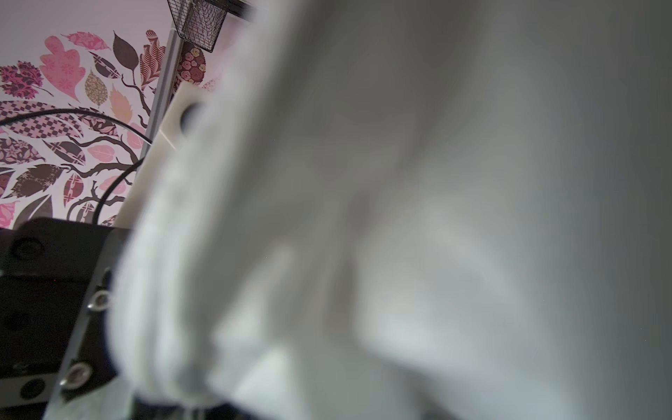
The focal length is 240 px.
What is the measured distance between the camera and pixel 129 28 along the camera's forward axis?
0.622 metres

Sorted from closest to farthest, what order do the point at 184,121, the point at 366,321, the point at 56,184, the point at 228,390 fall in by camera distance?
1. the point at 228,390
2. the point at 366,321
3. the point at 184,121
4. the point at 56,184

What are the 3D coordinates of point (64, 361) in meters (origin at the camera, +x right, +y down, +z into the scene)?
(-0.088, 0.048, 0.078)

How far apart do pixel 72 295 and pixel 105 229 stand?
2.5 cm

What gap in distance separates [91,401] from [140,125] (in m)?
0.767

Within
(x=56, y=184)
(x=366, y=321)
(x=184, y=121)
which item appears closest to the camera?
(x=366, y=321)

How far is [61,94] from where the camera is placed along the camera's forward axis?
0.582 metres

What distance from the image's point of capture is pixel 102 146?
616 millimetres

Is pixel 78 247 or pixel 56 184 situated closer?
pixel 78 247

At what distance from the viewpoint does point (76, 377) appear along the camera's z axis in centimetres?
7.6

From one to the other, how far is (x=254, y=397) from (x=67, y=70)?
890 millimetres

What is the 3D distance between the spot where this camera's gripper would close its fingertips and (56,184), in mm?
852

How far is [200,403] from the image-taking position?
68mm

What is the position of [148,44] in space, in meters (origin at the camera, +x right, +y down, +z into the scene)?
(-0.492, -0.407, 0.638)

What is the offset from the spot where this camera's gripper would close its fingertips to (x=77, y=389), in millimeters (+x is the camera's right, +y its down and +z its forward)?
(-81, 4, -21)

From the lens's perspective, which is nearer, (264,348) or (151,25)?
(264,348)

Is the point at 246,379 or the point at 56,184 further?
the point at 56,184

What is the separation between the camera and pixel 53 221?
90 millimetres

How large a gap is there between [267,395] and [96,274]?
0.076 m

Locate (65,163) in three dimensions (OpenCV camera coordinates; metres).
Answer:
(-0.668, -0.098, 0.593)

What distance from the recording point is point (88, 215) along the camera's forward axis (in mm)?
614

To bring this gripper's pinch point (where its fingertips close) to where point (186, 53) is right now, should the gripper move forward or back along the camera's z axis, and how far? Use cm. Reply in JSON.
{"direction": "forward", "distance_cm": 56.9}

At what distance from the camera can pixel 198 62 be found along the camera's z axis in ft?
2.217

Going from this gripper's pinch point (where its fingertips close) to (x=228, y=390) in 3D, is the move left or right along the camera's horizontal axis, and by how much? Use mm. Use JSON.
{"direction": "left", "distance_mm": 30}

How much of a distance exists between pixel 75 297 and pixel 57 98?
0.808 meters

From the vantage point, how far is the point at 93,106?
1.986ft

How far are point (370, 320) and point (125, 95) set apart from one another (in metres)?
0.837
